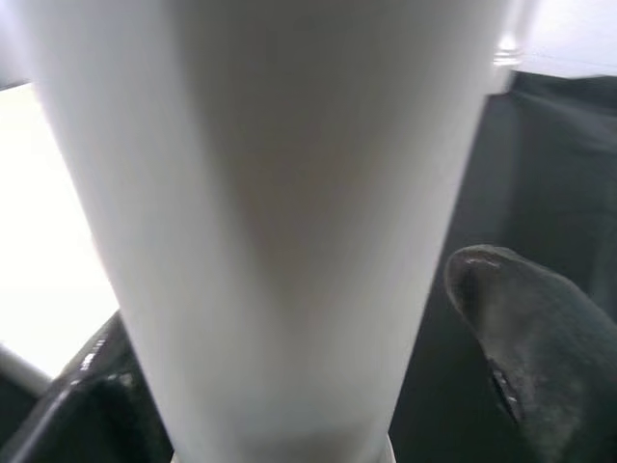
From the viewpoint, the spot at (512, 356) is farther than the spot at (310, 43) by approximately 4 cm.
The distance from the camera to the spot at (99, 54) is 4 cm.
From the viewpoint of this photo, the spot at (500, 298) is 8 cm away.
